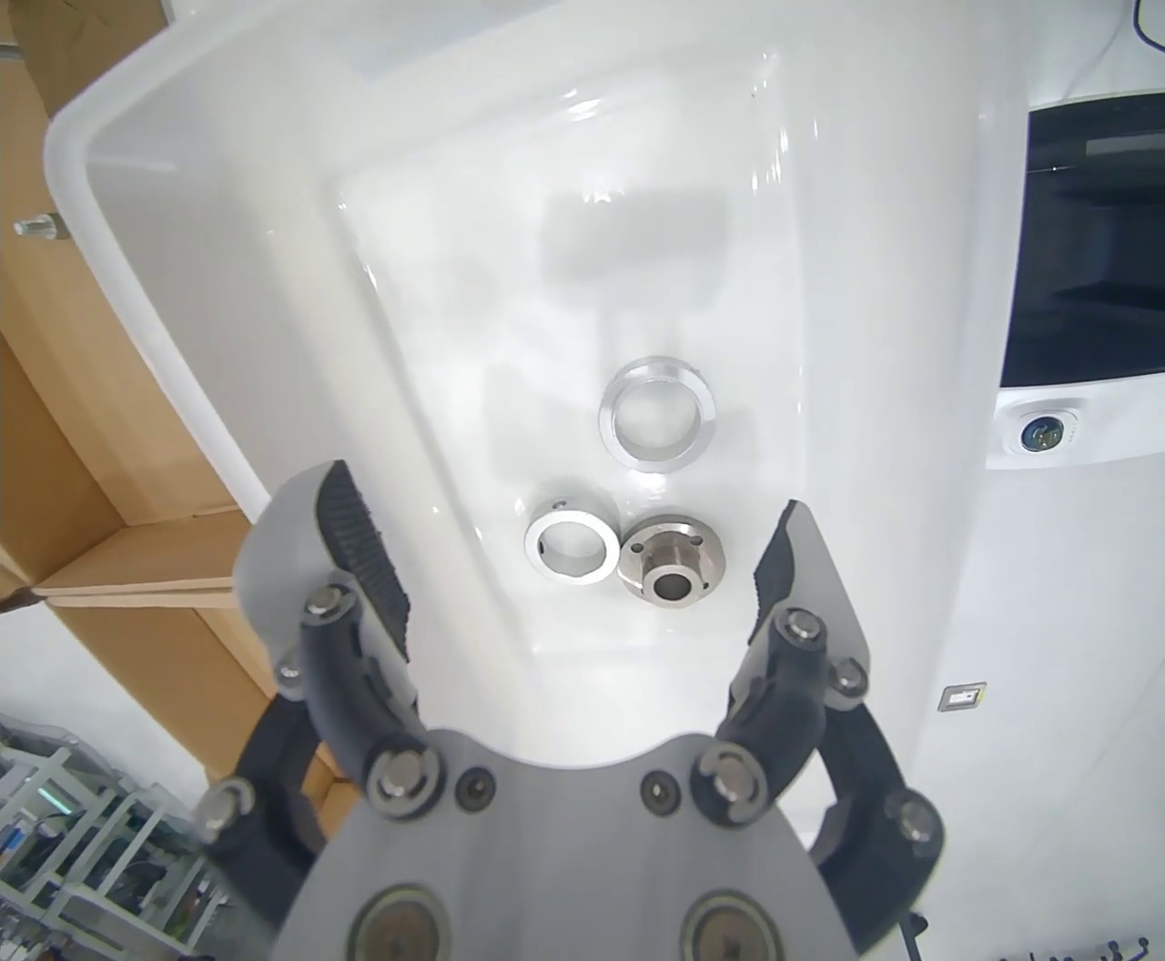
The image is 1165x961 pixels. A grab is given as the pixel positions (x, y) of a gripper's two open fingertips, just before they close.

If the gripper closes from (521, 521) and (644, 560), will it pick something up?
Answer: No

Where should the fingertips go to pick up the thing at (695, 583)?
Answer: [[514, 552], [627, 500]]

